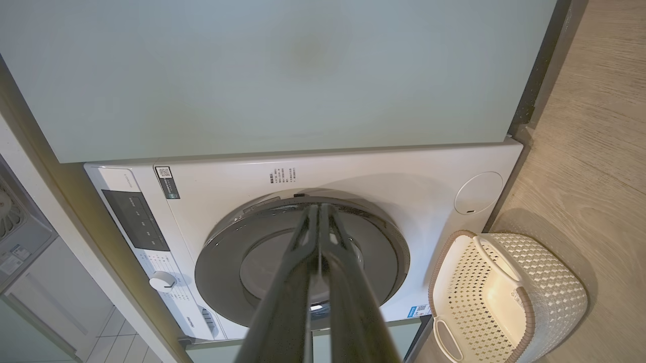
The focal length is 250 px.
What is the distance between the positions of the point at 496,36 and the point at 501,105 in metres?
0.117

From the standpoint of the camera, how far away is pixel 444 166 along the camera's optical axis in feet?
1.571

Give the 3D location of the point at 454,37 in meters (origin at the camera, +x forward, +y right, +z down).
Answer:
(0.359, 0.196, -0.210)

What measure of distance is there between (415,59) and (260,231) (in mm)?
402

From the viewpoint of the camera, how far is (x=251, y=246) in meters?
0.525

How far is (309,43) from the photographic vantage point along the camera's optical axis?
1.120 ft

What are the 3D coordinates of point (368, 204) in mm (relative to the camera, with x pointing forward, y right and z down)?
(502, 94, 50)

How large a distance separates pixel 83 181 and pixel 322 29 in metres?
0.476

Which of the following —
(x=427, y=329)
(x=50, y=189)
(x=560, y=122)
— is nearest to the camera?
(x=50, y=189)

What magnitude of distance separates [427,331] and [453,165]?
755 millimetres

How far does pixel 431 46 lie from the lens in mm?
362

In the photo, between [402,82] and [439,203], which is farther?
[439,203]

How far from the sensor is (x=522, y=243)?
458 millimetres

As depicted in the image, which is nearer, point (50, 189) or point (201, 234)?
point (50, 189)

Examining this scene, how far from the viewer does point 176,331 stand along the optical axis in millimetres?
693

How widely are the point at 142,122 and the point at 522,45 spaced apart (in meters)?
0.596

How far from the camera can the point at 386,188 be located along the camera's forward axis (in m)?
0.490

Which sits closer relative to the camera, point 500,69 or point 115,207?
point 500,69

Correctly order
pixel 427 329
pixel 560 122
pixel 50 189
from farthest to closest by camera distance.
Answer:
pixel 427 329 → pixel 560 122 → pixel 50 189

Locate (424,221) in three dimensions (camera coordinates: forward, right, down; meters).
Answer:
(0.552, 0.229, 0.092)

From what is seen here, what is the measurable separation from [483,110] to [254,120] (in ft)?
1.282

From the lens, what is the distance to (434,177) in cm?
49.1

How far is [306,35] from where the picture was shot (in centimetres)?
33.6
